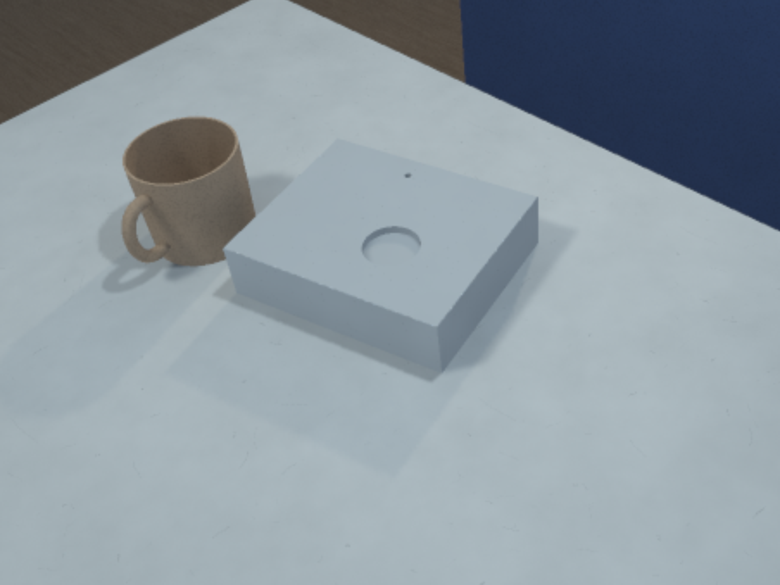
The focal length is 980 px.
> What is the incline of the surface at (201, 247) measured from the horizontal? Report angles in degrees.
88
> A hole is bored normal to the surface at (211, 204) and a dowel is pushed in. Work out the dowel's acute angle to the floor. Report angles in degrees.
1
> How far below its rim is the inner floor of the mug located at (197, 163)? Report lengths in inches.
2.9
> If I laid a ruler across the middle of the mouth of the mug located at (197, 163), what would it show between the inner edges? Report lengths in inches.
3.2
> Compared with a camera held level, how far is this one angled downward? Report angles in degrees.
44
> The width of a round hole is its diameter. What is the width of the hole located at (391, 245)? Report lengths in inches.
1.6
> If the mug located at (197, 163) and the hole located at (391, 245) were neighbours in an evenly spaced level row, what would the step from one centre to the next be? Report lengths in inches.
6.8
